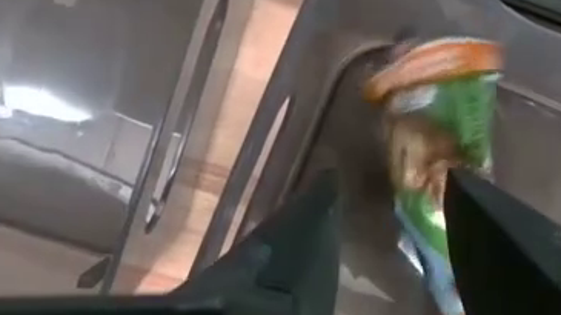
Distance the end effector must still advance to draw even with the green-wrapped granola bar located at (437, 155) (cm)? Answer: 2.7
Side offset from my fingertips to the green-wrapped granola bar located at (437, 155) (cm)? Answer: right by 1.5
